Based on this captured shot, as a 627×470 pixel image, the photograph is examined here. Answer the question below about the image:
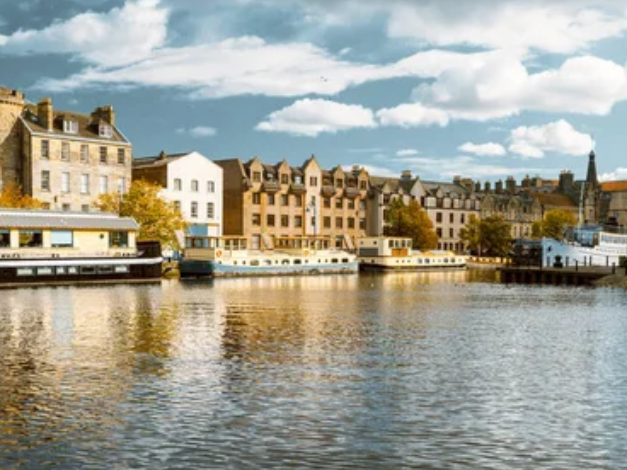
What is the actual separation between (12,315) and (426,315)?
19394mm

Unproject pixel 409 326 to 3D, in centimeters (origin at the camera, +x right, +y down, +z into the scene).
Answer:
(416, 394, 3749)

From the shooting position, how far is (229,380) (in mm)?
23211

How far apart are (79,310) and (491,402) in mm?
27761

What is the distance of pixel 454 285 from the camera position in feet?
249

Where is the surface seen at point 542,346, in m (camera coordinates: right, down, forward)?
(8.21, 4.00, 30.90)

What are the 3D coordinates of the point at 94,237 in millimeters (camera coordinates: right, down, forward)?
(-17318, 187, 69900)

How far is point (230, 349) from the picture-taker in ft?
95.5

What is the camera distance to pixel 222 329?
35479 millimetres

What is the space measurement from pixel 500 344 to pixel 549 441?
14.5 metres

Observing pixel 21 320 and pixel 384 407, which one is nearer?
pixel 384 407

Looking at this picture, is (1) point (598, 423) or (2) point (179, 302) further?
(2) point (179, 302)

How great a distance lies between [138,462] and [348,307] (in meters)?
32.8

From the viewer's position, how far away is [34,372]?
2441cm

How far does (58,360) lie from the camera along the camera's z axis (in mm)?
26663

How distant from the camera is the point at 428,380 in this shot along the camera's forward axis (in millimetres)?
23348

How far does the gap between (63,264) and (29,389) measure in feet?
153

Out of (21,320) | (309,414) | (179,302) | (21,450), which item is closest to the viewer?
(21,450)

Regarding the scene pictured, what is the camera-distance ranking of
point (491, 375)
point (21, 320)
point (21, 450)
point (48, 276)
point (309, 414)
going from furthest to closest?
point (48, 276) → point (21, 320) → point (491, 375) → point (309, 414) → point (21, 450)

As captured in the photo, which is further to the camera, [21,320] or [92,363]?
[21,320]

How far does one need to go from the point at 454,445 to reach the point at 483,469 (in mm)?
1604

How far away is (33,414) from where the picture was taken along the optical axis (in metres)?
19.1

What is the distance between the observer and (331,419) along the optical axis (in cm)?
1860
